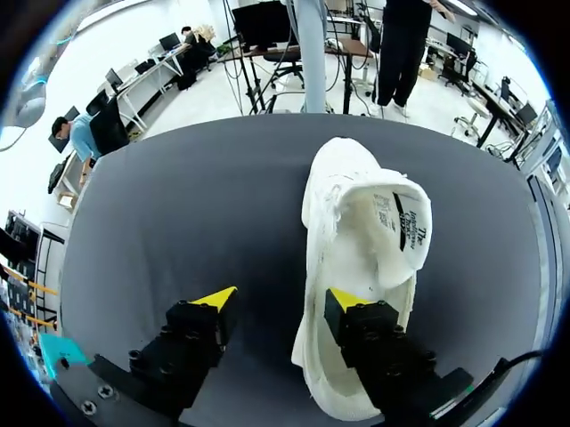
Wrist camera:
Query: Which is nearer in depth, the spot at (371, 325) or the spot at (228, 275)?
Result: spot at (371, 325)
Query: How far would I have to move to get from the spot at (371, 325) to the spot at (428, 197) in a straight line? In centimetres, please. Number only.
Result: 24.7
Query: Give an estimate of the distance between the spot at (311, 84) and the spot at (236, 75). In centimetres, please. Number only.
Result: 240.0
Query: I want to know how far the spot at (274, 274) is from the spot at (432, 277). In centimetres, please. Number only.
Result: 20.4
